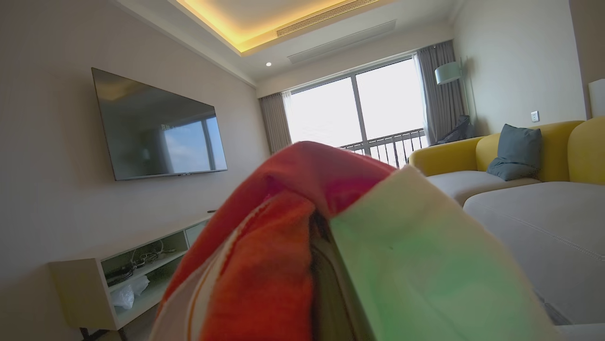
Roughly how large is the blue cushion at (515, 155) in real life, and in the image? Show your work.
Physical span ≈ 35.2 cm
Endpoints: (512, 180), (520, 127)
Apparent span = √((520 − 512)² + (180 − 127)²) = 54 px
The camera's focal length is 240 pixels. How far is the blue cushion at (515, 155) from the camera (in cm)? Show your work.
Depth = focal length × physical span / apparent span = 240 × 35.2 / 54 = 156.4 cm
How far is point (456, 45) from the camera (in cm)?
286.7
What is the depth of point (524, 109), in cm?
192.1
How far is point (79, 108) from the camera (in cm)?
139.7
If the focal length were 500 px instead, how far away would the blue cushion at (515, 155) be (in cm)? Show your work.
Depth = focal length × physical span / apparent span = 500 × 35.2 / 54 = 325.9 cm
